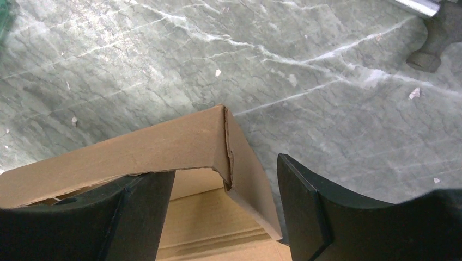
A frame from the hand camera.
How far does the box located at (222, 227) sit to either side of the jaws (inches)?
Left by 0.2 in.
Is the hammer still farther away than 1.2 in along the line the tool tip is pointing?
Yes.
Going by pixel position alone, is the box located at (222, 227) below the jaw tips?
Yes.
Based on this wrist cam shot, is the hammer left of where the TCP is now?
No.
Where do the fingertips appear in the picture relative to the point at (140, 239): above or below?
Above.
